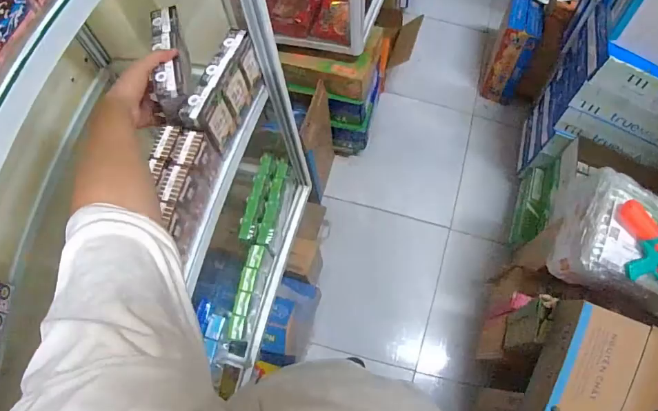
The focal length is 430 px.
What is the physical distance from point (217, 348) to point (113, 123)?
1.779 feet

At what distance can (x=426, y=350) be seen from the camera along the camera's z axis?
1.32 m

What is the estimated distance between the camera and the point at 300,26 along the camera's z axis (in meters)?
1.15

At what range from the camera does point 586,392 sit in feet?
2.10

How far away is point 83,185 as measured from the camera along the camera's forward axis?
1.171ft

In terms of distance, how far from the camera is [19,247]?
57.9 cm

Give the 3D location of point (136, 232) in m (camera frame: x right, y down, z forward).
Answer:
(-0.141, 0.016, 0.287)

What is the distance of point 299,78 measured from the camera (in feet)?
3.90

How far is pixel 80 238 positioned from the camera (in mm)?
270

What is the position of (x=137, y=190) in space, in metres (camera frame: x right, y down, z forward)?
(-0.175, -0.017, 0.360)

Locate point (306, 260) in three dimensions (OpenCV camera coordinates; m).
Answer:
(-0.061, 0.147, 1.136)

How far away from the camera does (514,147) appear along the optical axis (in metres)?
1.56

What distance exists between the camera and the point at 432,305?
54.21 inches
